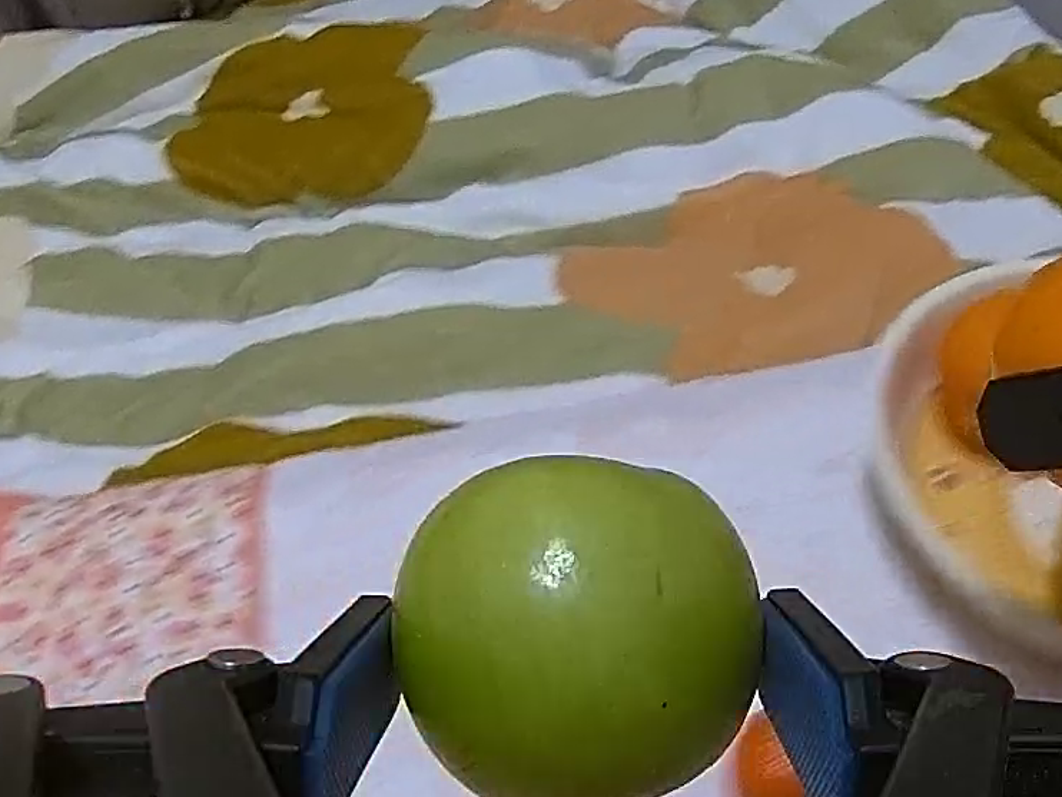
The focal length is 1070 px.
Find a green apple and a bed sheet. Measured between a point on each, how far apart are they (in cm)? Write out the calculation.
Green apple: at (578, 637), depth ~ 12.5 cm
Bed sheet: at (586, 172), depth ~ 84.9 cm
Difference in the image plane ~ 19.4 cm
Depth difference = 84.9 - 12.5 = 72.4 cm
Straight-line distance = sqrt(difference in the image plane**2 + depth difference**2) = sqrt(19.4**2 + 72.4**2) = 75.0 cm
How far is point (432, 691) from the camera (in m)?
0.13
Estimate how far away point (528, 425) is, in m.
0.41
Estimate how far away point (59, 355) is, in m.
0.74
